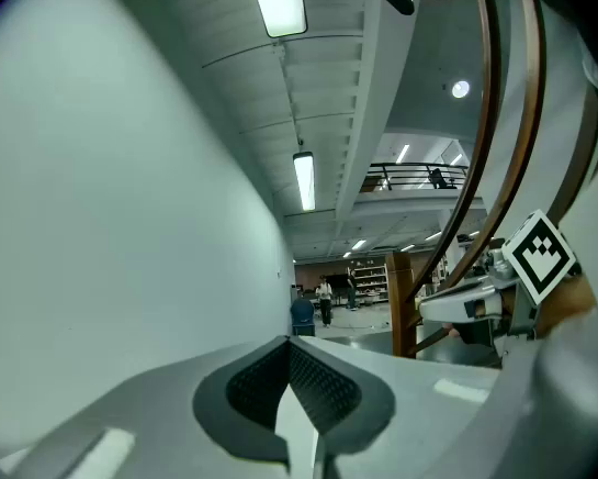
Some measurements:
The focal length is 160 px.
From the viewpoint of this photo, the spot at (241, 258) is 122 centimeters away.
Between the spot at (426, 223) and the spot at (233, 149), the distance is 552 centimeters.
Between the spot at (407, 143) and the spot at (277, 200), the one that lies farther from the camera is the spot at (407, 143).
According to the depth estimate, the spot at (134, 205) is 41 centimeters from the camera.
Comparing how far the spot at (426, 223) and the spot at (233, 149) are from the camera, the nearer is the spot at (233, 149).
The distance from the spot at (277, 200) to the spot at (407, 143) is 557 centimeters.
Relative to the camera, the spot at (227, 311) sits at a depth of 89 centimeters.
